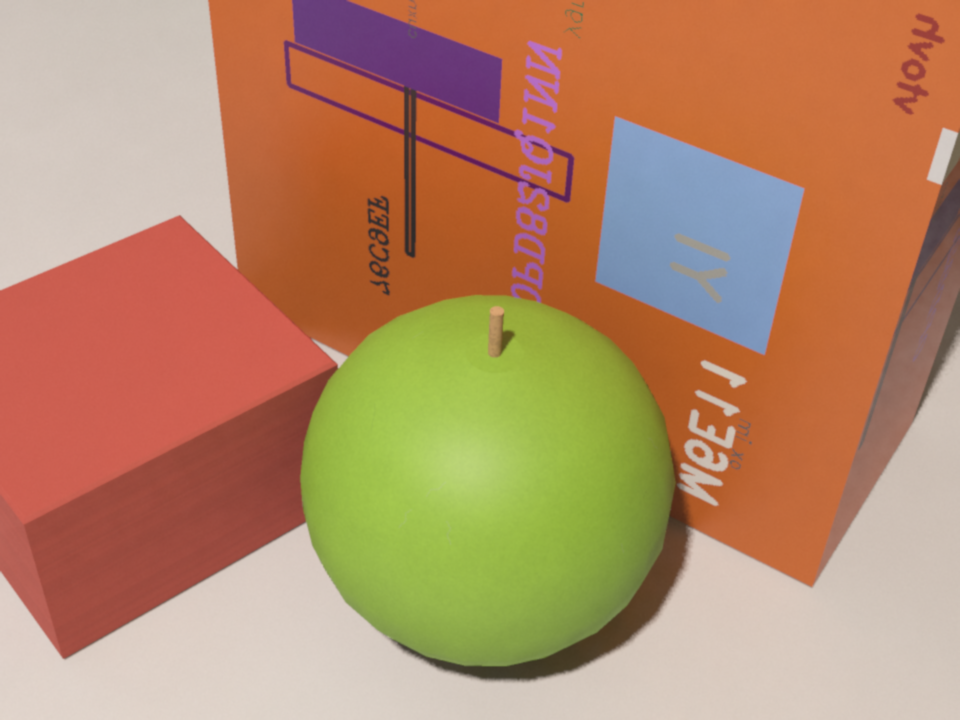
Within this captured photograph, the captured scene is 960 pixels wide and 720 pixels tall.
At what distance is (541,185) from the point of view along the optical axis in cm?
28.0

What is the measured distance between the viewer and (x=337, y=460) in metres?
0.255

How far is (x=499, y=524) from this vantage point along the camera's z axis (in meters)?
0.242

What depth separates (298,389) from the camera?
0.931 ft

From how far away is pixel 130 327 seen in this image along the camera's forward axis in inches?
11.51

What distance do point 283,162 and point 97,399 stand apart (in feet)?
0.248

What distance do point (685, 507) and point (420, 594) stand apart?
3.32 inches

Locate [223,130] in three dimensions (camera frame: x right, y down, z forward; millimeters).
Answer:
(-60, -54, 327)

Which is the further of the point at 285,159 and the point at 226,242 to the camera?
the point at 226,242

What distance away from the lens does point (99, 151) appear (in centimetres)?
41.2

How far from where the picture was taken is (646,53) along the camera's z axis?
247 mm

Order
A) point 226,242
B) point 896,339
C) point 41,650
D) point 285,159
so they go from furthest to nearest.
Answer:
point 226,242 → point 285,159 → point 41,650 → point 896,339

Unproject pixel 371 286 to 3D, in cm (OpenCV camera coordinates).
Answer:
(-2.5, -1.7, 32.9)

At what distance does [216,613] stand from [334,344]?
3.27 inches

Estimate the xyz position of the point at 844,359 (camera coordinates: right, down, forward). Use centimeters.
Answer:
(6.8, 0.0, 26.2)

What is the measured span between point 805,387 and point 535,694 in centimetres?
8.1

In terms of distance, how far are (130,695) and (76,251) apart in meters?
0.144

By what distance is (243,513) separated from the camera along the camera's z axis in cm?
29.5

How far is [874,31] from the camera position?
0.724 ft

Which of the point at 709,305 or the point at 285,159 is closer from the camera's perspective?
the point at 709,305

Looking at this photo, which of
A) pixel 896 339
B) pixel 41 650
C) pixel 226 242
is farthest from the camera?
pixel 226 242
